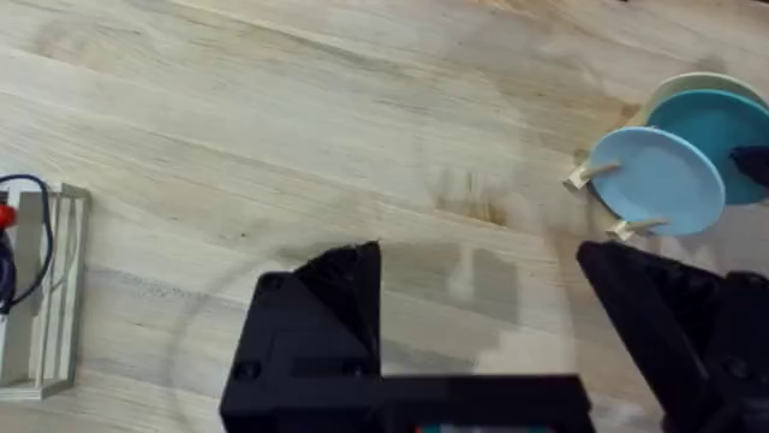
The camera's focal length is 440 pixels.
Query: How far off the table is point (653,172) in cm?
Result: Its height is 7.2 cm.
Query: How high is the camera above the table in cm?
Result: The camera is at 43.4 cm.
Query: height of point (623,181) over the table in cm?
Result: It's 4.2 cm up.
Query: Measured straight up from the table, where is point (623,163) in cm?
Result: Its height is 5.7 cm.
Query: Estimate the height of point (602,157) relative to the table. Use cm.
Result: It's 4.6 cm up.
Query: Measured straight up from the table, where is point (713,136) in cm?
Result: It's 9.0 cm up.
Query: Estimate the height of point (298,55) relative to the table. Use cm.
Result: Its height is 0.0 cm.
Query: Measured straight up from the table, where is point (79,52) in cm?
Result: Its height is 0.0 cm.
